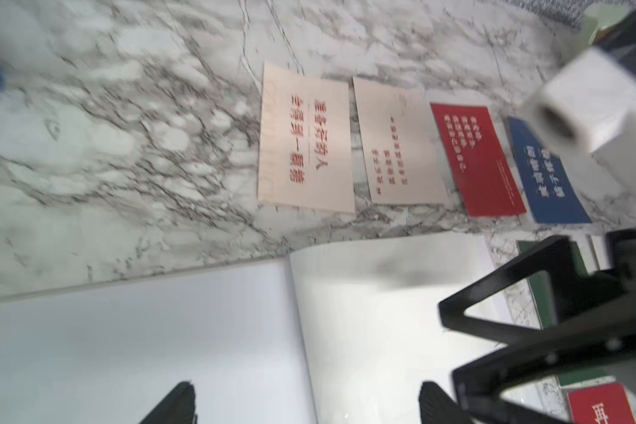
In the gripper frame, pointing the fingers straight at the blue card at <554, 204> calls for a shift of 31 cm right and 5 cm down.
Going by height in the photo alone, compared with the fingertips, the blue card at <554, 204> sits higher.
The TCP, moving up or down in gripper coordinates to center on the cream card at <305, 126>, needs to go 4 cm up.
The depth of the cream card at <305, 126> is 28 cm.
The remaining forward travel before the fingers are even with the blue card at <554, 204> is 27 cm.
